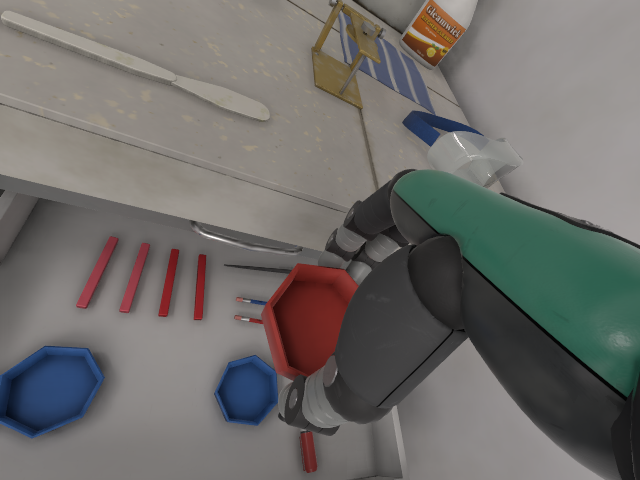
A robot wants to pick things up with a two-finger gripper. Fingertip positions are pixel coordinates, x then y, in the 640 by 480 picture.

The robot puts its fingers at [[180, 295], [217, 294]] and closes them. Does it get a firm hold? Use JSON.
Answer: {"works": true}

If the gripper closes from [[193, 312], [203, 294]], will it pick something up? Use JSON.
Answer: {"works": false, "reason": "too_narrow"}

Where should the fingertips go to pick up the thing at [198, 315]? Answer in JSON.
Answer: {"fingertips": [[187, 285], [211, 286]]}

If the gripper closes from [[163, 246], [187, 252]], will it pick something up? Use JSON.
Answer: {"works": false, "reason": "slips"}

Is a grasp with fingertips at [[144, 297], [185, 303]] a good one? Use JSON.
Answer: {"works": true}

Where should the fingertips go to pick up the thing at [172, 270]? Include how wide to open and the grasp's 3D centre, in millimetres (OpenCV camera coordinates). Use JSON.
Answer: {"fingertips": [[156, 279], [182, 282]], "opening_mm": 36, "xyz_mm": [-230, 63, 464]}

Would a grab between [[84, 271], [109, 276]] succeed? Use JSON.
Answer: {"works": true}

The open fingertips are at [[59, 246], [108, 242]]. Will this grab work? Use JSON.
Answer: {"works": false, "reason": "finger_hits_object"}

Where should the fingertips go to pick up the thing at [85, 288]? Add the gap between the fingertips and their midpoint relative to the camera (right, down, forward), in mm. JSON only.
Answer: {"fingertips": [[83, 267], [113, 273]], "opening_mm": 36, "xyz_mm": [-309, 42, 424]}

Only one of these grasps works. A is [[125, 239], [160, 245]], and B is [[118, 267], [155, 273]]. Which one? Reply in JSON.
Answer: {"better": "B", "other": "slips"}

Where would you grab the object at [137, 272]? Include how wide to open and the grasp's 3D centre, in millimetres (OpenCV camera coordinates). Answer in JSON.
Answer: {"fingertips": [[121, 273], [149, 277]], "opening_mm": 36, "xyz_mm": [-269, 52, 444]}

